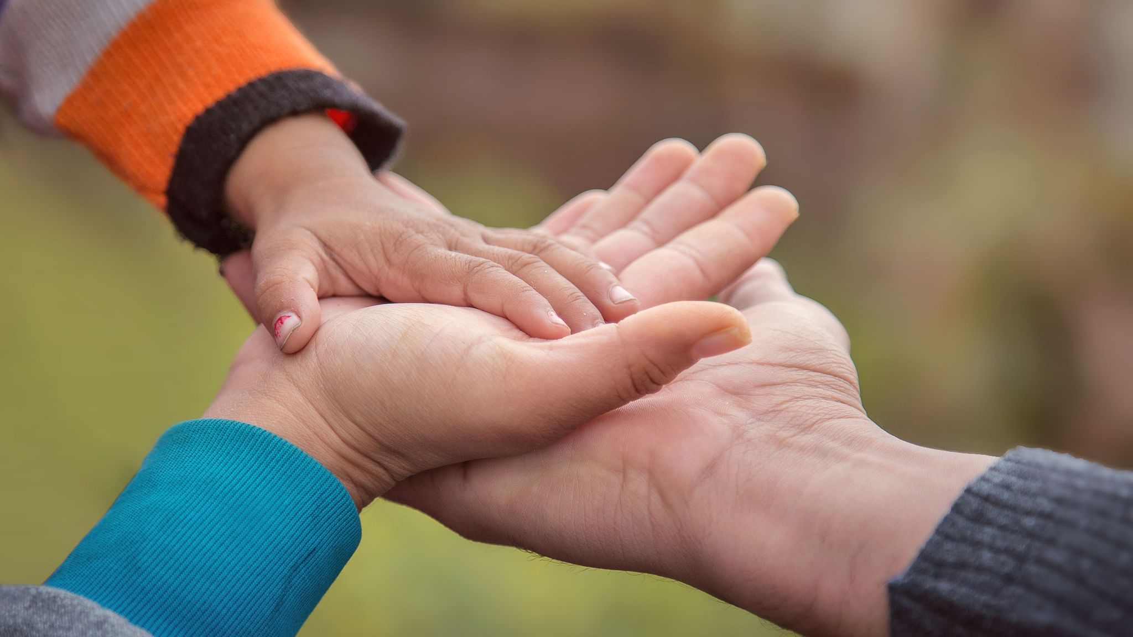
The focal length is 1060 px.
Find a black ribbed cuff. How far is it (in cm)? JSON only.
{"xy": [240, 128], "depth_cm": 28.7}
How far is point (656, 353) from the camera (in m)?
0.20
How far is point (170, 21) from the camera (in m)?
0.29
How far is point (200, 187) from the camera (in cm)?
29.1
